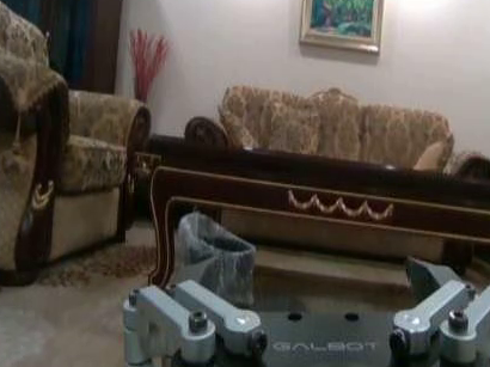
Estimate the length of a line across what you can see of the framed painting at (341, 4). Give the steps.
Physical size ≈ 75.7 cm
Endpoints: (304, 1), (383, 8)
Size in the image = √((383 − 304)² + (8 − 1)²) = 79 px
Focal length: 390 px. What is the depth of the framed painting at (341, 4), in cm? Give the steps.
Depth = focal length × physical size ÷ size in the image = 390 × 75.7 ÷ 79 = 373.7 cm
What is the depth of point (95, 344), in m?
1.171
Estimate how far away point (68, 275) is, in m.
1.685
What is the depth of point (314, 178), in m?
1.662
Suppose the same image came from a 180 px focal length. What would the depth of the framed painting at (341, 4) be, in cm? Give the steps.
Depth = focal length × physical size ÷ size in the image = 180 × 75.7 ÷ 79 = 172.5 cm
